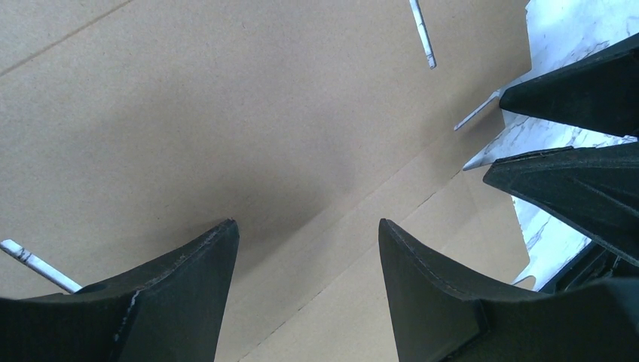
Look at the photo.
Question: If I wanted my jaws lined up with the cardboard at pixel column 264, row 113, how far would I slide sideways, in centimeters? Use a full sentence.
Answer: Seen from the wrist camera, the cardboard at pixel column 264, row 113 is offset from the fingertips by 1.8 centimeters to the left.

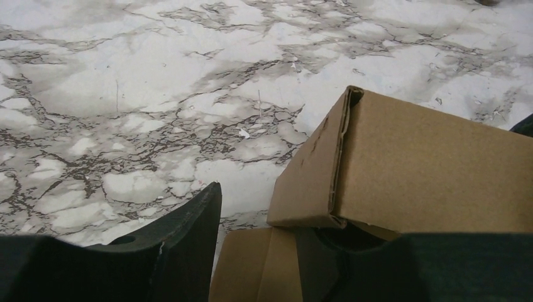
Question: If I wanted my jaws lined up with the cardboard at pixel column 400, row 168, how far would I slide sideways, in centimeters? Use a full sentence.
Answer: Seen from the wrist camera, the cardboard at pixel column 400, row 168 is offset from the fingertips by 3.6 centimeters to the right.

